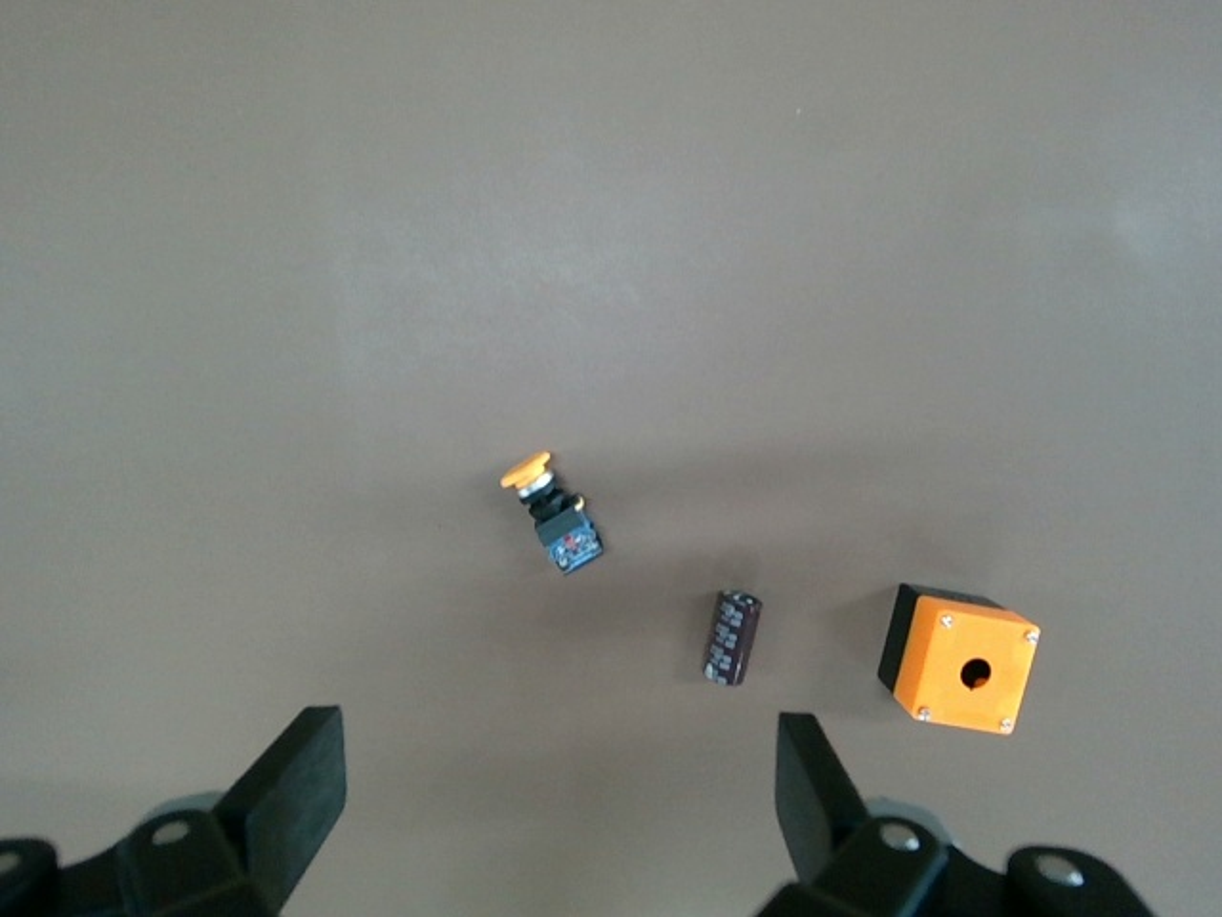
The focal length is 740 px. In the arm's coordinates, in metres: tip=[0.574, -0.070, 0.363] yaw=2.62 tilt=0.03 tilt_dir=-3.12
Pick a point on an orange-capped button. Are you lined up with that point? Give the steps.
Orange-capped button: pixel (552, 512)
Spot straight below the gripper: (583, 497)
Error right in the picture ≈ -0.021 m
Error up in the picture ≈ -0.010 m
Picture right, in the arm's axes = (cos(yaw), sin(yaw)) = (cos(2.62), sin(2.62)) = (-0.867, 0.498)
Picture up, in the arm's axes = (-sin(yaw), cos(yaw)) = (-0.498, -0.867)
Move = error right × picture right + error up × picture up = -0.021 × (-0.867, 0.498) + (-0.010) × (-0.498, -0.867) = (0.023, -0.002) m
Target = tip + move = (0.574, -0.070) + (0.023, -0.002) = (0.597, -0.072) m
Distance to move = √(0.023² + (-0.002)²) = 0.023 m
Lined up (within 0.02 m)? 0.023 ≥ 0.02, so no
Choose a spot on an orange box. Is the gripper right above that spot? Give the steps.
Orange box: pixel (959, 661)
Spot straight below the gripper: (583, 497)
Error right in the picture ≈ 0.247 m
Error up in the picture ≈ -0.109 m
Picture right, in the arm's axes = (cos(yaw), sin(yaw)) = (cos(2.62), sin(2.62)) = (-0.867, 0.498)
Picture up, in the arm's axes = (-sin(yaw), cos(yaw)) = (-0.498, -0.867)
Move = error right × picture right + error up × picture up = 0.247 × (-0.867, 0.498) + (-0.109) × (-0.498, -0.867) = (-0.160, 0.218) m
Target = tip + move = (0.574, -0.070) + (-0.160, 0.218) = (0.414, 0.148) m
Distance to move = √((-0.160)² + 0.218²) = 0.270 m
Lined up (within 0.02 m)? 0.270 ≥ 0.02, so no
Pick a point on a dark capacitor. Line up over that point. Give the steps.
Dark capacitor: pixel (734, 633)
Spot straight below the gripper: (583, 497)
Error right in the picture ≈ 0.103 m
Error up in the picture ≈ -0.097 m
Picture right, in the arm's axes = (cos(yaw), sin(yaw)) = (cos(2.62), sin(2.62)) = (-0.867, 0.498)
Picture up, in the arm's axes = (-sin(yaw), cos(yaw)) = (-0.498, -0.867)
Move = error right × picture right + error up × picture up = 0.103 × (-0.867, 0.498) + (-0.097) × (-0.498, -0.867) = (-0.041, 0.135) m
Target = tip + move = (0.574, -0.070) + (-0.041, 0.135) = (0.533, 0.065) m
Distance to move = √((-0.041)² + 0.135²) = 0.141 m
Lined up before the move (within 0.02 m)? 0.141 ≥ 0.02, so no
